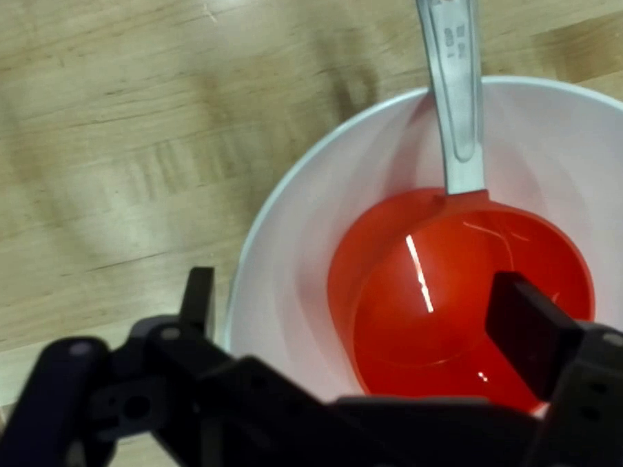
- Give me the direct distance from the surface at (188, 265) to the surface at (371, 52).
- 134 millimetres.
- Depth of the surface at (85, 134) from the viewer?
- 236 millimetres.
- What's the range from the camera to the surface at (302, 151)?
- 243 millimetres.
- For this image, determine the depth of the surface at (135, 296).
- 242 millimetres.
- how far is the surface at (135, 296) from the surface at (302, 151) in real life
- 108 millimetres.
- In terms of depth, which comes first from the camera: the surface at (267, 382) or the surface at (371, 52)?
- The surface at (267, 382).
